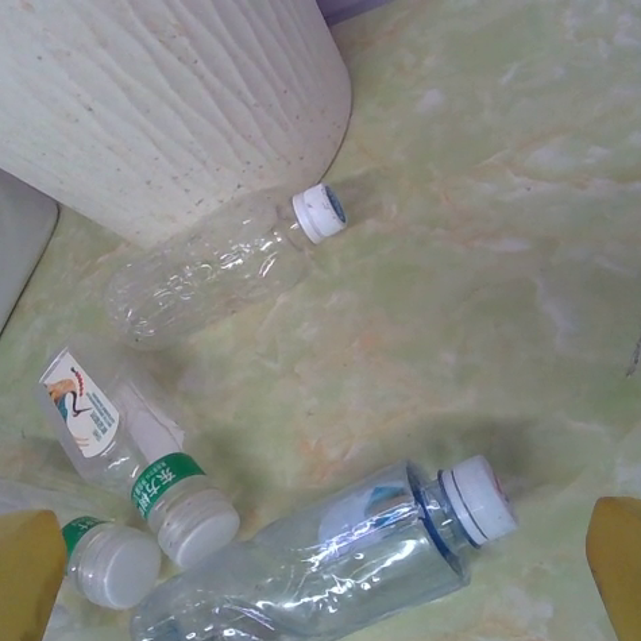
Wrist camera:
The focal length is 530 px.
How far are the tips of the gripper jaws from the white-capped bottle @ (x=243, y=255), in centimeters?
22.6 cm, roughly.
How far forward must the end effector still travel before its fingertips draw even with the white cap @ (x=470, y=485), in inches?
Still 3.5 in.
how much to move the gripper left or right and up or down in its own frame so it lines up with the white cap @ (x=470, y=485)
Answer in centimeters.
It's 5.9 cm right and 7.0 cm down.
